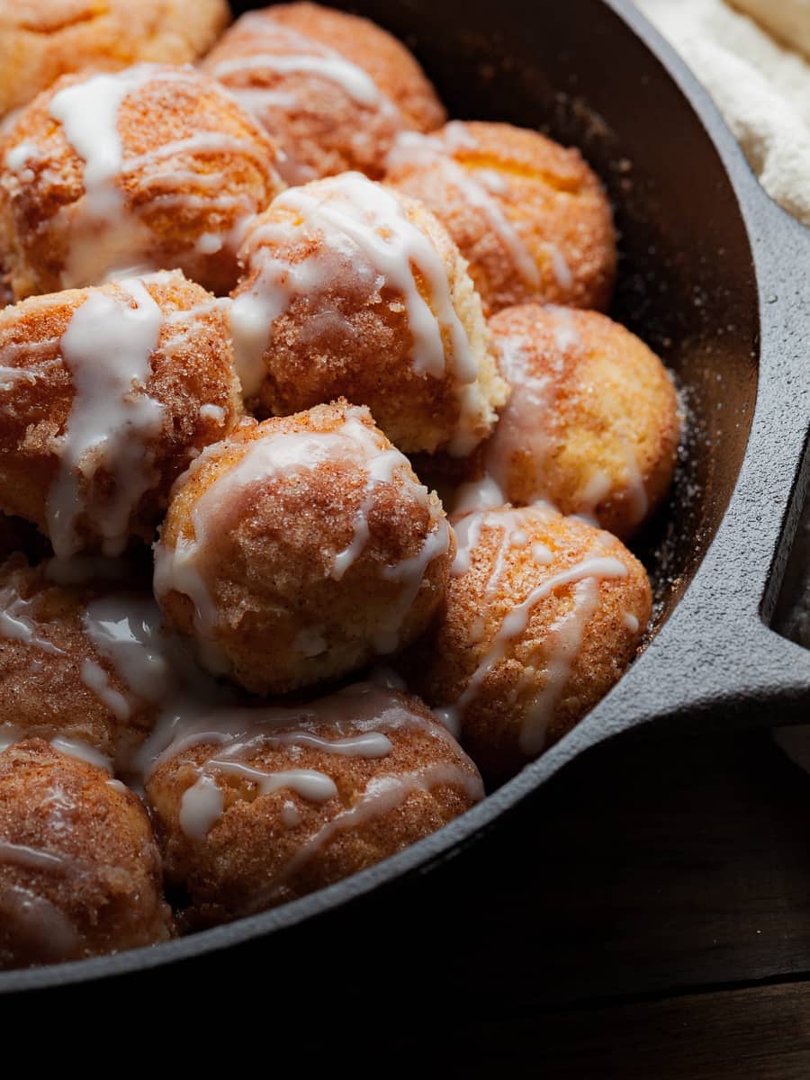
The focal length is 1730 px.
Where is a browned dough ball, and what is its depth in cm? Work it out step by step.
Position in the image: (304, 797)
Edges: (162, 849), (457, 745)
Apparent span = sqrt((457 - 162)^2 + (849 - 745)^2) = 313 px
Real span ≈ 5.0 cm
Depth = focal length * real span / apparent span = 1730 * 5.0 / 313 = 27.6 cm
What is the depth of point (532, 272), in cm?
34.8
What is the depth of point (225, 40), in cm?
37.8
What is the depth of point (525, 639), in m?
0.296
